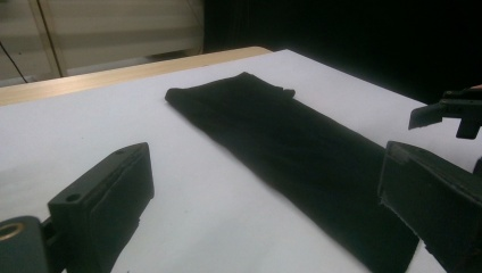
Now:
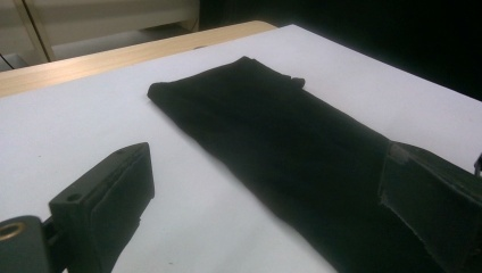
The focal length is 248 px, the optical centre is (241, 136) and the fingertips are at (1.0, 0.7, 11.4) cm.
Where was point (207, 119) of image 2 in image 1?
[214, 116]
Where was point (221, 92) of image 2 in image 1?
[225, 97]
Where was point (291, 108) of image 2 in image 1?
[283, 111]
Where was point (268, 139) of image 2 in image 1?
[264, 132]
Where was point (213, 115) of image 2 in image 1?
[219, 114]
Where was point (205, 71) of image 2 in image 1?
[212, 81]
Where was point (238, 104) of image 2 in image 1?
[239, 106]
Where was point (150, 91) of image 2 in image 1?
[167, 95]
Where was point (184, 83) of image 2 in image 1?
[195, 90]
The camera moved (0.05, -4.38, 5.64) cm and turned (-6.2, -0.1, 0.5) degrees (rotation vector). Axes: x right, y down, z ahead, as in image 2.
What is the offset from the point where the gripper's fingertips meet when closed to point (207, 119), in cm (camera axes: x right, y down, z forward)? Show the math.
Match in image 1: (214, 116)
Lens distortion: small
Without the rotation = (214, 116) rotated by (6.2, 0.1, -0.5) degrees = (214, 89)
Disparity in y = 89 - 119 = -30 px
Pixels from centre = 89 - 136 = -47 px
Depth = (focal length * move down - pixels from centre * move ahead) / disparity = (248 * (-4.38) - (-47) * 5.64) / (-30) = (-1086.24 - (-265.08)) / (-30) = -821.16 / (-30) = 27.4 cm
Right of the camera = (x - centre x) * depth / focal length = (207 - 241) * 27.4 / 248 = -3.8 cm
Down from the camera = (y - centre y) * depth / focal length = (119 - 136) * 27.4 / 248 = -1.9 cm
From the fingertips = (right, down, depth) - fingertips = (-3.8, -1.9, 27.4) - (1.0, 0.7, 11.4) = (-4.8, -2.6, 16.0) cm
Between the fingers? no
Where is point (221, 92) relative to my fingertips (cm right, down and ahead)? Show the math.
Match in image 1: (225, 97)
Lens distortion: small
Without the rotation = (225, 97) rotated by (6.2, 0.1, -0.5) degrees = (225, 69)
Disparity in y = 69 - 92 = -23 px
Pixels from centre = 69 - 136 = -67 px
Depth = (focal length * move down - pixels from centre * move ahead) / disparity = (248 * (-4.38) - (-67) * 5.64) / (-23) = (-1086.24 - (-377.88)) / (-23) = -708.36 / (-23) = 30.8 cm
Right of the camera = (x - centre x) * depth / focal length = (221 - 241) * 30.8 / 248 = -2.5 cm
Down from the camera = (y - centre y) * depth / focal length = (92 - 136) * 30.8 / 248 = -5.5 cm
From the fingertips = (right, down, depth) - fingertips = (-2.5, -5.5, 30.8) - (1.0, 0.7, 11.4) = (-3.5, -6.2, 19.4) cm
Between the fingers? no
